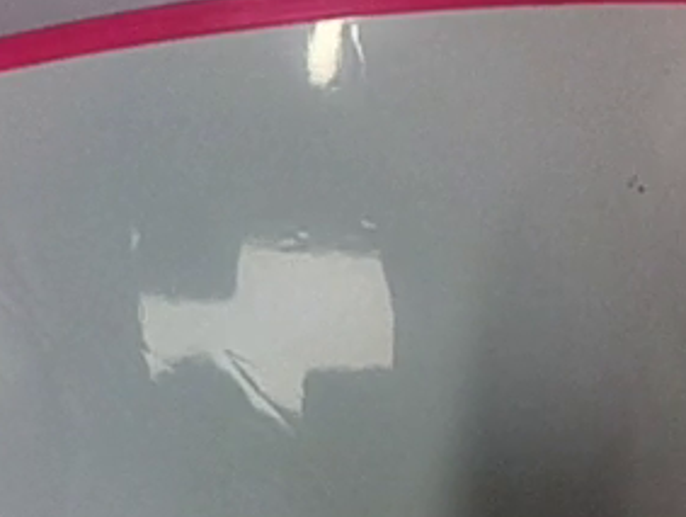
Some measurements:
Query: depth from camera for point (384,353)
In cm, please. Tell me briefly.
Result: 11.8 centimeters, roughly.
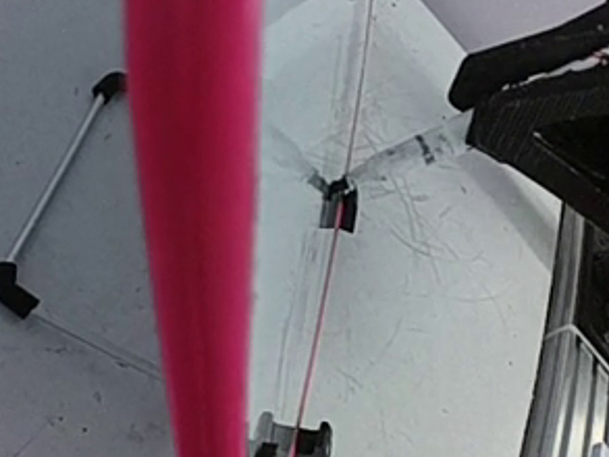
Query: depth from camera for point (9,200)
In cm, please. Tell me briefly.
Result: 29.6 centimeters, roughly.
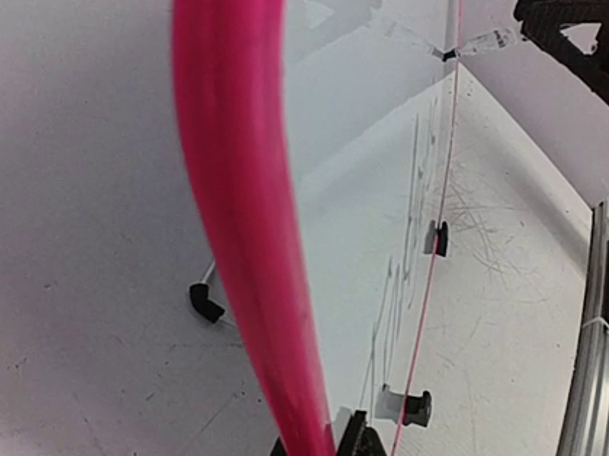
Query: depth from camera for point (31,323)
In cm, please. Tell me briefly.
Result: 23.2 centimeters, roughly.
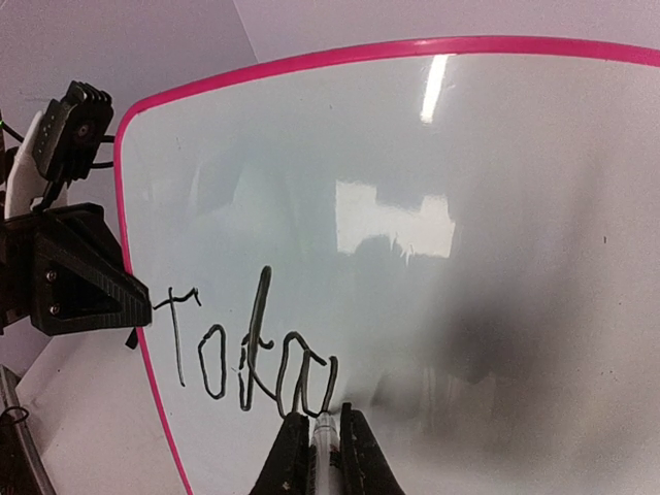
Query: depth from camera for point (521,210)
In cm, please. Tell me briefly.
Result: 9.1 centimeters, roughly.
